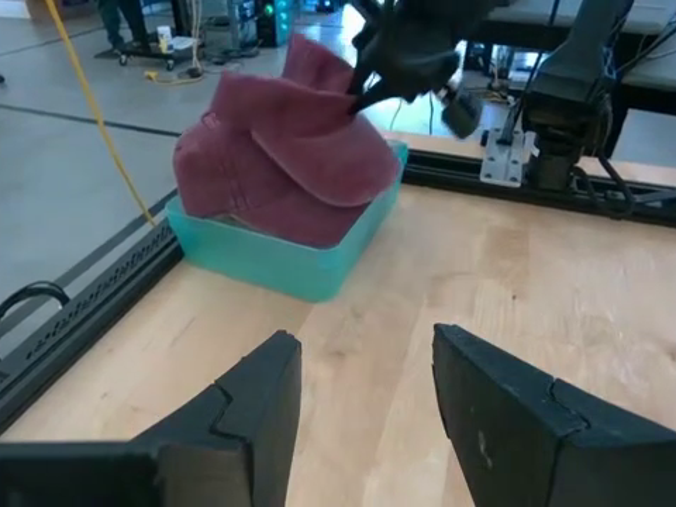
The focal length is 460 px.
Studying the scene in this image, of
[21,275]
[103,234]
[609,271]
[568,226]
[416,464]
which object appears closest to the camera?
[416,464]

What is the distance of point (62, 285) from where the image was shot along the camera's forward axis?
5.728 ft

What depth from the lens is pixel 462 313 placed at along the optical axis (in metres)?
0.421

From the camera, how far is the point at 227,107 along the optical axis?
0.405 meters

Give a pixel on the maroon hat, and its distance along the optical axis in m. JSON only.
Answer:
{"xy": [288, 155], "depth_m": 0.421}

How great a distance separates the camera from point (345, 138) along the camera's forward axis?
0.445m

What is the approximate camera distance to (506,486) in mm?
73

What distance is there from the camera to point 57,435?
1.026ft

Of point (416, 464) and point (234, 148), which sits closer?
point (416, 464)

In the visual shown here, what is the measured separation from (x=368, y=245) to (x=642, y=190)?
35.3cm

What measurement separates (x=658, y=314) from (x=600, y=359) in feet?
0.306

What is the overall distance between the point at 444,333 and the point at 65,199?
2645 millimetres

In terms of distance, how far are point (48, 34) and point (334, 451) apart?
6.367m

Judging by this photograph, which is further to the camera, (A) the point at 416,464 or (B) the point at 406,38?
(B) the point at 406,38

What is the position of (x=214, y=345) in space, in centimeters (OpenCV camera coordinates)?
(-10.6, 7.9, 38.4)

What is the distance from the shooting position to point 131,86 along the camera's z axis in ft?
12.391

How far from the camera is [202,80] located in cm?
387.6

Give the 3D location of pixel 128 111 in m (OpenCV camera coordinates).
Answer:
(-1.553, -1.048, 3.313)

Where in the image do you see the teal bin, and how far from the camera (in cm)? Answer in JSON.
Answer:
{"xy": [288, 261], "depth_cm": 41.0}
